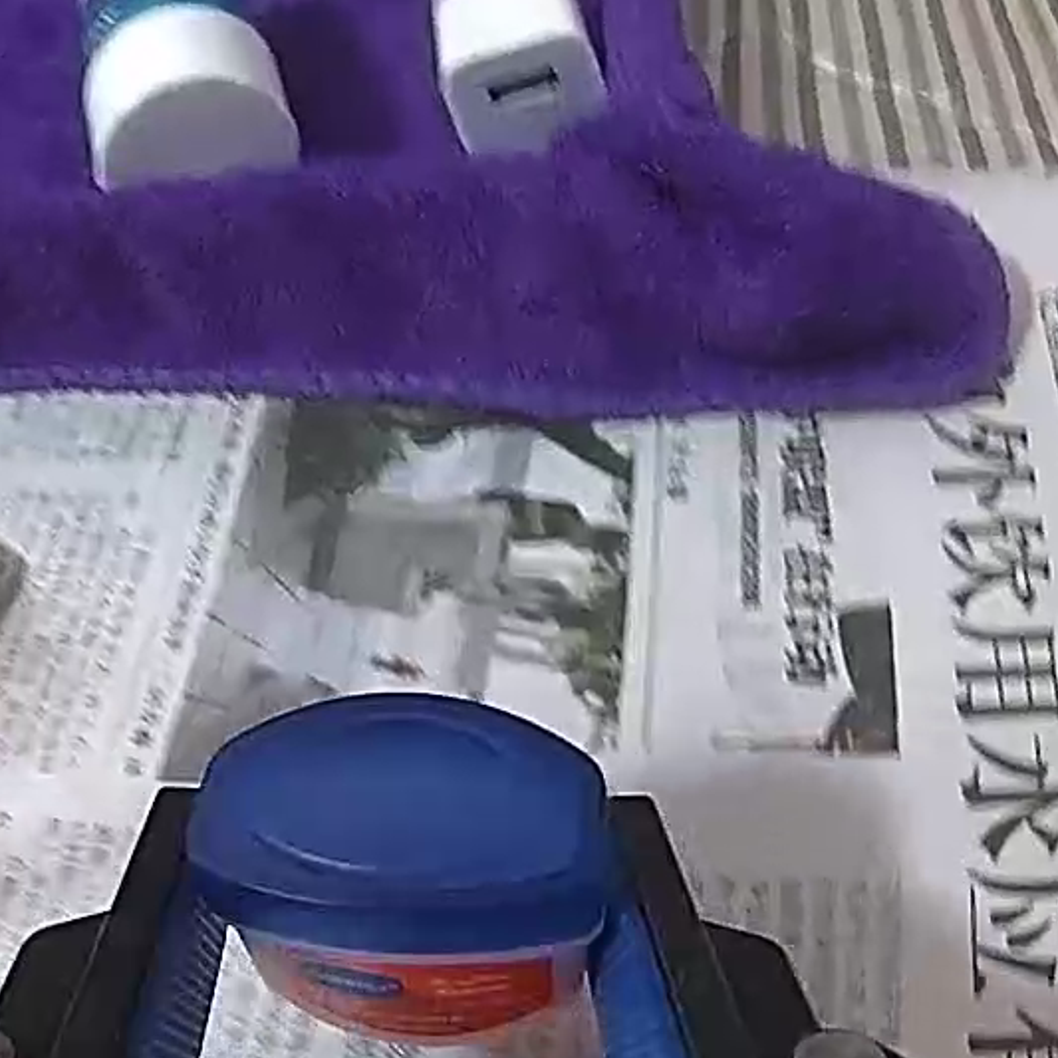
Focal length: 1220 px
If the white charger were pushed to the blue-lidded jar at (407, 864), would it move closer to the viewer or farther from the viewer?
closer

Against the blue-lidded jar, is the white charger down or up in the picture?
up

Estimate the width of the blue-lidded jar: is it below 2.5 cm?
no

